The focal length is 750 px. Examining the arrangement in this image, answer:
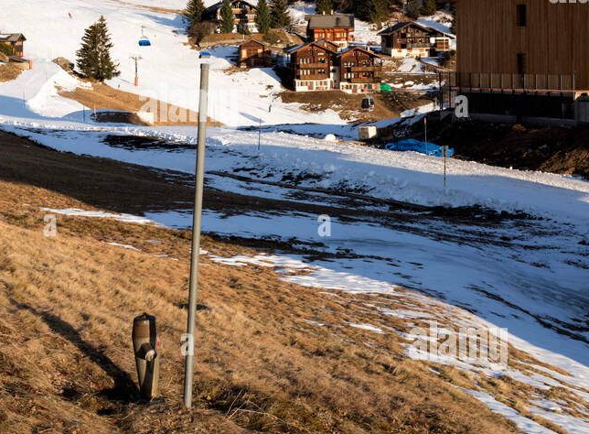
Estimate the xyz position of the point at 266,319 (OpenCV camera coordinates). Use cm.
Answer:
(-57, 194, 1464)

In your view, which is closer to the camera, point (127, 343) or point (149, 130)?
point (127, 343)

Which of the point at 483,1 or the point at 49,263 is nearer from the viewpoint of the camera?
the point at 49,263

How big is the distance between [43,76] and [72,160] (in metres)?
38.7

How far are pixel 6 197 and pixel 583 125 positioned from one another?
28.0m

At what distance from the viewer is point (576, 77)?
4022cm

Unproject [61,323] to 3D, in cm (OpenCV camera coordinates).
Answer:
(-371, 171, 1178)

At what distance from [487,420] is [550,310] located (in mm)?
8609

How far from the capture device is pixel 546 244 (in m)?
25.6

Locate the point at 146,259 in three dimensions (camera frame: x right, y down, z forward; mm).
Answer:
(-3490, 1012, 17559)

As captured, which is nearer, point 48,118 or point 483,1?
point 483,1

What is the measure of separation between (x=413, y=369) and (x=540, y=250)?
43.2 ft

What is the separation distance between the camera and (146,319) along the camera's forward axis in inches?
391

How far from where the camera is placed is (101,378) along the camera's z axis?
10.4 m

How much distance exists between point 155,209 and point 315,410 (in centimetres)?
1619

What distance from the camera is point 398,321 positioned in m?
16.0

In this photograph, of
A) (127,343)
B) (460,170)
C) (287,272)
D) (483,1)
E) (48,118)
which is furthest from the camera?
(48,118)

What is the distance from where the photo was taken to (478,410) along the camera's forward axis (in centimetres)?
1192

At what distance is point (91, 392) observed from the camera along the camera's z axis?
1001cm

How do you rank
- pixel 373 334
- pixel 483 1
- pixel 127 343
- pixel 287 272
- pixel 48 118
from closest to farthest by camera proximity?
pixel 127 343, pixel 373 334, pixel 287 272, pixel 483 1, pixel 48 118

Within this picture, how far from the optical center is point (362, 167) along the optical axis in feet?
116

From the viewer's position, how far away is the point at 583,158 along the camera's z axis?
118ft

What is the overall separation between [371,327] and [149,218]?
10846mm
